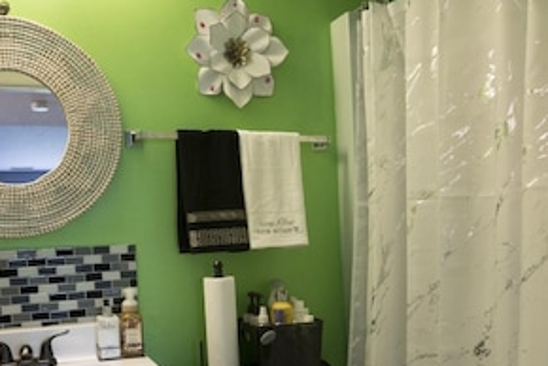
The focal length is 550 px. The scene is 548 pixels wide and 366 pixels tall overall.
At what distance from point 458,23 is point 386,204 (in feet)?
1.92

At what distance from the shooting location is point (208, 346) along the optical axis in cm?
173

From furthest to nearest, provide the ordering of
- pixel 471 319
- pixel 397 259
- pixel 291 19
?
pixel 291 19
pixel 397 259
pixel 471 319

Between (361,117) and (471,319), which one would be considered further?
(361,117)

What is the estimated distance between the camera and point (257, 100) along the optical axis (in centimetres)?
207

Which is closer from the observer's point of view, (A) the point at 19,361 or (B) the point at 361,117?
(A) the point at 19,361

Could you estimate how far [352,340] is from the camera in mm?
1984

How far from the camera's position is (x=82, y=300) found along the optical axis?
1.74m

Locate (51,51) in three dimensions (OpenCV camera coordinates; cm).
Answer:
(-69, -39, 178)

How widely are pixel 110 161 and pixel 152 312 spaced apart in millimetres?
520

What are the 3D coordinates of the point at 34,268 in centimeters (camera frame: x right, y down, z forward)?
(-75, 28, 170)

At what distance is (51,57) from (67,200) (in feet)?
1.45

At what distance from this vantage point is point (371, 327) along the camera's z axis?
1851 mm

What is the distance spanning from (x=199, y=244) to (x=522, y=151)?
3.30ft

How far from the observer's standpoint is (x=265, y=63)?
204cm

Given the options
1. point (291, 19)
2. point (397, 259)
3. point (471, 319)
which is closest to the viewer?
point (471, 319)

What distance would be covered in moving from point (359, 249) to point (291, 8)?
93cm

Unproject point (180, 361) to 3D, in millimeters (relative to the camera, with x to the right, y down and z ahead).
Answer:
(-327, 625, 1838)

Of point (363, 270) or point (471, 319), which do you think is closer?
point (471, 319)

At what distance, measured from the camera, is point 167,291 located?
186 centimetres

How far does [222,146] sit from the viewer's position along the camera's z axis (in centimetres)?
191

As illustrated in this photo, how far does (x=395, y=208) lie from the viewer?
6.02 feet

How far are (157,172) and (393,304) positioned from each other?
919 millimetres
